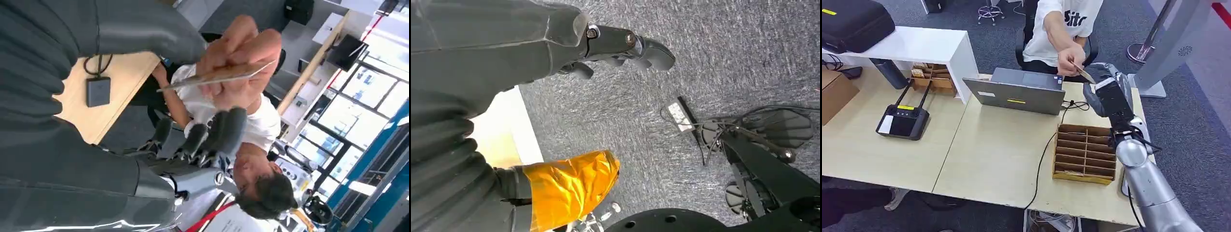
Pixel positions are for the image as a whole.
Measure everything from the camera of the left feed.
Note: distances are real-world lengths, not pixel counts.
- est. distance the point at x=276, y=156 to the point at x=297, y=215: 0.5 metres
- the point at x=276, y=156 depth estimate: 2.0 metres
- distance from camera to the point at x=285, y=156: 2.1 metres
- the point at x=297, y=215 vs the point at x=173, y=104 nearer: the point at x=173, y=104
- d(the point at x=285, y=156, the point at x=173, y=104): 1.6 metres
